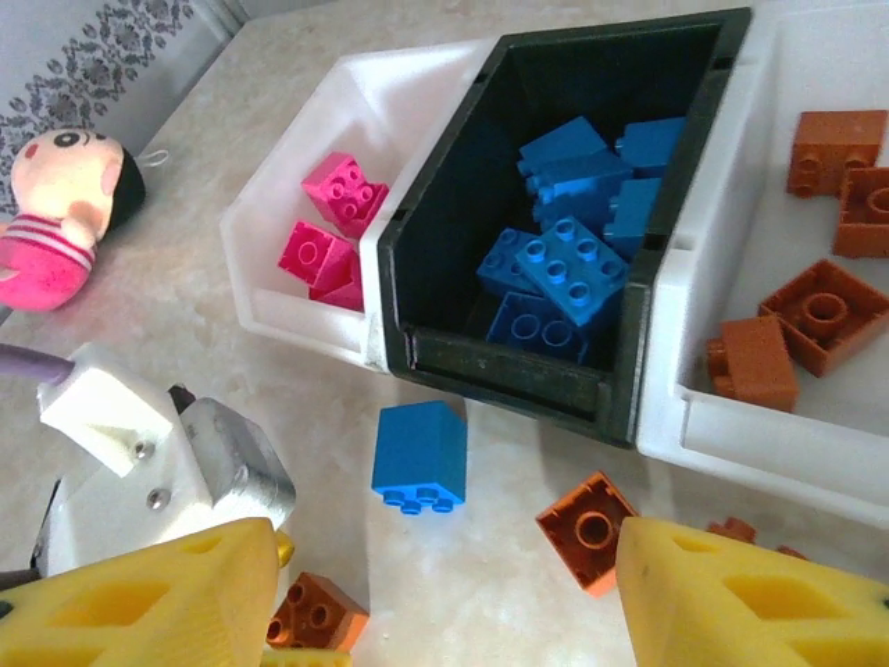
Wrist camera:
Suppose the blue brick at column 421, row 437 leans over sideways onto the orange-brown brick at column 748, row 360. Which side of the blue brick at column 421, row 437 should be propped, left or right, camera's view?
=> right
Measured horizontally, which side edge of the photo is a shorter distance from the orange-brown lego at column 581, row 524: left or right?
=> right
To push the blue brick at column 421, row 437 away from the orange-brown lego at column 581, row 524, which side of the blue brick at column 421, row 437 does my hand go on, right or left, from the camera's view?
=> right
